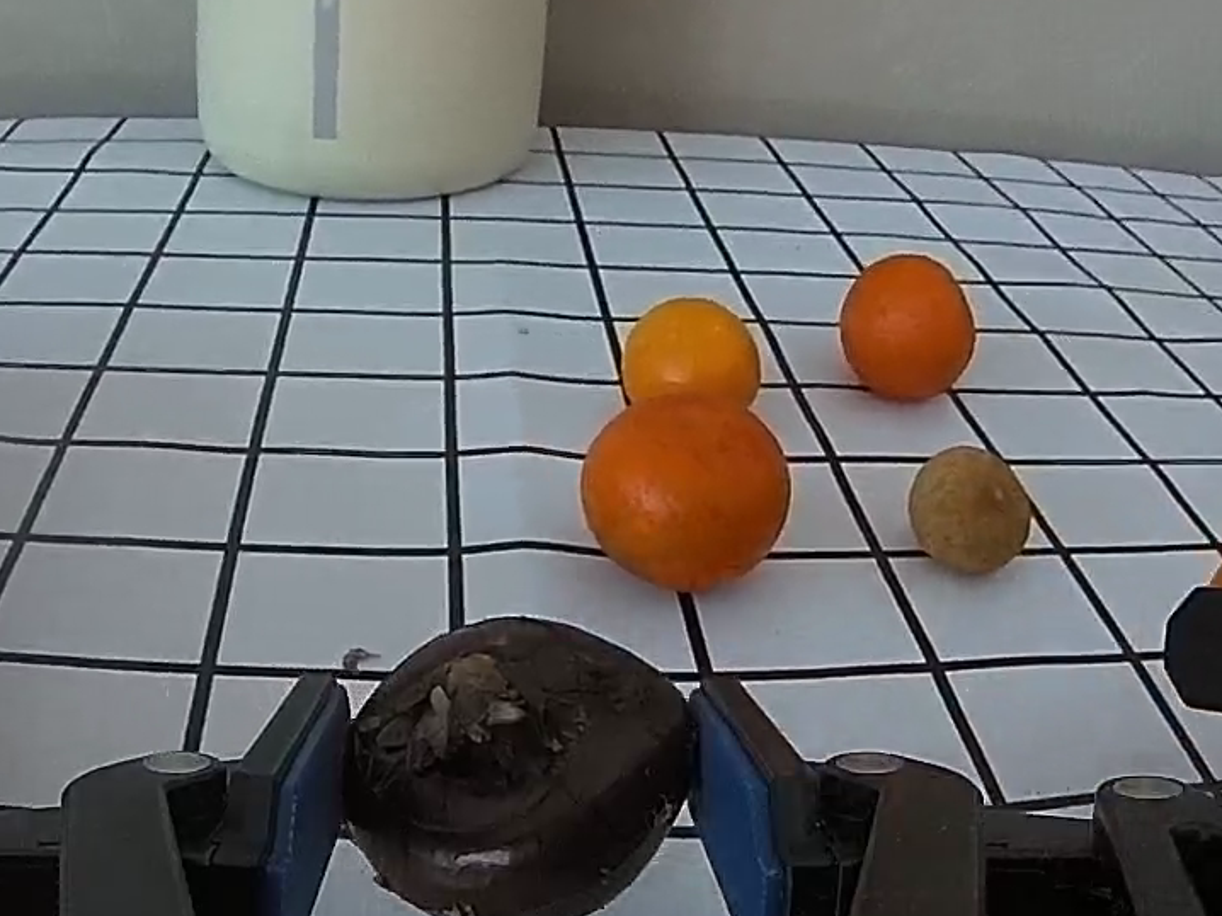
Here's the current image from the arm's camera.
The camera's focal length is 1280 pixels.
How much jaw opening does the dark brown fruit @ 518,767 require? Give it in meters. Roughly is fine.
About 0.03 metres
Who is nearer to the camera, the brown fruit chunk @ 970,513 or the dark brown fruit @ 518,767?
The dark brown fruit
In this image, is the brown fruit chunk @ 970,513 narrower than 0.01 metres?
No
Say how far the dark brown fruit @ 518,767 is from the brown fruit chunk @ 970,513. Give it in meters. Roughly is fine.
About 0.16 metres
